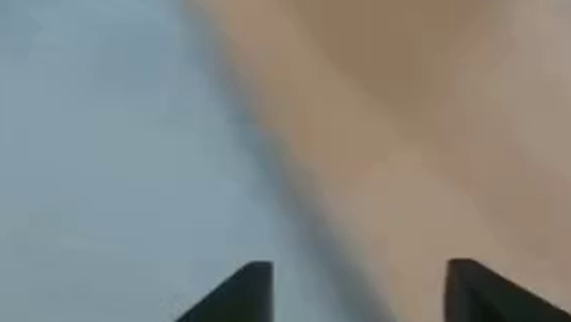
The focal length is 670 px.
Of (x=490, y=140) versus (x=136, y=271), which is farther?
(x=490, y=140)

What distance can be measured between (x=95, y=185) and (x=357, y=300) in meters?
0.079

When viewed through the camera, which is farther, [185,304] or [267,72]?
[267,72]

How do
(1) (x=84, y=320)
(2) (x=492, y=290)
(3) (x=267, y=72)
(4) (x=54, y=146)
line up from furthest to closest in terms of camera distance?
(3) (x=267, y=72)
(4) (x=54, y=146)
(1) (x=84, y=320)
(2) (x=492, y=290)

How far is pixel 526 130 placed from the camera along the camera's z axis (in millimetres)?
233

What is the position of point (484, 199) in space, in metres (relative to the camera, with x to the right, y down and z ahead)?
(0.064, 0.013, 0.214)

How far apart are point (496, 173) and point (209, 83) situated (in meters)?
0.098

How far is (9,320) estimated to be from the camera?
0.526 feet

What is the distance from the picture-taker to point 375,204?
0.203 metres

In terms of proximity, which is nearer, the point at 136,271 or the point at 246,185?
the point at 136,271

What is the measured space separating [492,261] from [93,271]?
0.385ft

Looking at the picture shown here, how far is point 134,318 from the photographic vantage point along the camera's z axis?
16.8 cm

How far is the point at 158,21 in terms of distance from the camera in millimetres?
215

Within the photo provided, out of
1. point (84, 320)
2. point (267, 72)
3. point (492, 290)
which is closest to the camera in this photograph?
point (492, 290)

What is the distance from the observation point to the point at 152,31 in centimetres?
21.2

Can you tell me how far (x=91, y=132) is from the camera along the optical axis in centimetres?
19.0

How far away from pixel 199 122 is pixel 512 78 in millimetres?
118

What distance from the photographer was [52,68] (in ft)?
0.646

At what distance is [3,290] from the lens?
163 millimetres

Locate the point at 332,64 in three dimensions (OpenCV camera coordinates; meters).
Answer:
(0.016, -0.032, 0.225)

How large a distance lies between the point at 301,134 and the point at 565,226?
3.64 inches

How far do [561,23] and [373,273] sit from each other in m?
0.143

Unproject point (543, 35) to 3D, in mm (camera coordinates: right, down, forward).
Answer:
(100, -48, 259)
